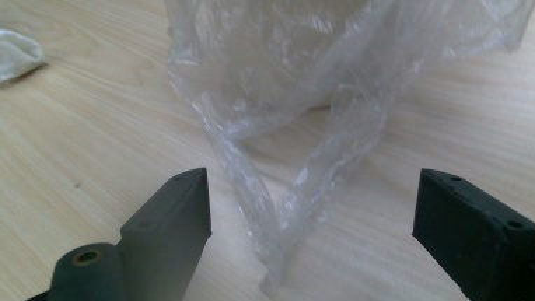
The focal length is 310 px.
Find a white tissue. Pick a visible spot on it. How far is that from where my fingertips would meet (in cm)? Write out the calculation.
Where the fingertips would meet: at (309, 191), depth ≈ 11.2 cm
White tissue: at (16, 56), depth ≈ 25.8 cm
Forward = object depth − fingertip depth = 25.8 − 11.2 = 14.6 cm
Right of the fingertips ≈ -23.8 cm
Down from the fingertips ≈ -10.4 cm
Distance = √(forward² + right² + down²) = √(14.6² + (-23.8)² + (-10.4)²) = 29.8 cm
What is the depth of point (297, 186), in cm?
17.8
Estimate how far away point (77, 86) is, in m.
0.258
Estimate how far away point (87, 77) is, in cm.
26.2
